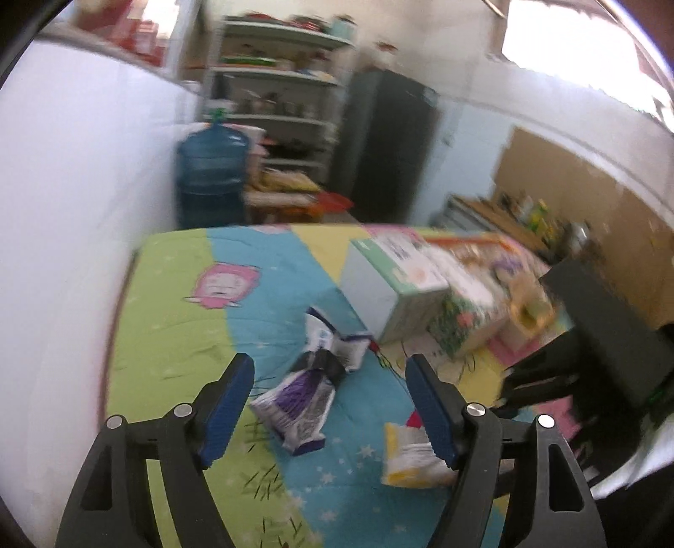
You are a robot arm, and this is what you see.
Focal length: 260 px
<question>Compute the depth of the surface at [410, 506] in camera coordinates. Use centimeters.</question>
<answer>Its depth is about 12.7 cm.</answer>
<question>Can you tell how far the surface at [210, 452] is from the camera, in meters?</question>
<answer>0.063 m, roughly.</answer>
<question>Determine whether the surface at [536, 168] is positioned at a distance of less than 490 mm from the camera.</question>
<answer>No</answer>
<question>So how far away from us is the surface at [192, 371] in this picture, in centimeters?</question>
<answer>18.1 cm from the camera.</answer>
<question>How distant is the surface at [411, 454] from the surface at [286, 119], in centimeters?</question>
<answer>Somewhere around 203.1 cm.</answer>
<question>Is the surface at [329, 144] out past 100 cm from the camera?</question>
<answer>Yes</answer>
